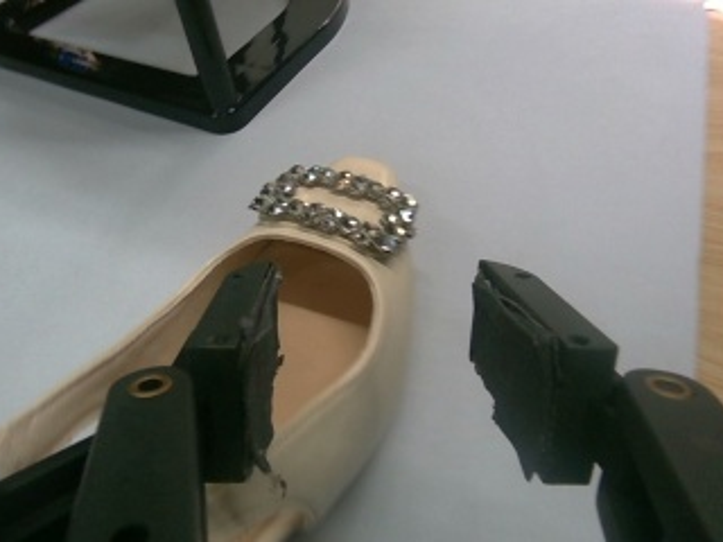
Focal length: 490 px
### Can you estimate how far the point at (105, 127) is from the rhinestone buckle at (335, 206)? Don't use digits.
one hundred eighty-nine millimetres

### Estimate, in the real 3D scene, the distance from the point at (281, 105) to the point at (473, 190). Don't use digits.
one hundred twenty-six millimetres

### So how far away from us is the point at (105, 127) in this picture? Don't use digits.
two hundred eighty-three millimetres

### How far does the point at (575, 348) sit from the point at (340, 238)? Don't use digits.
one hundred three millimetres

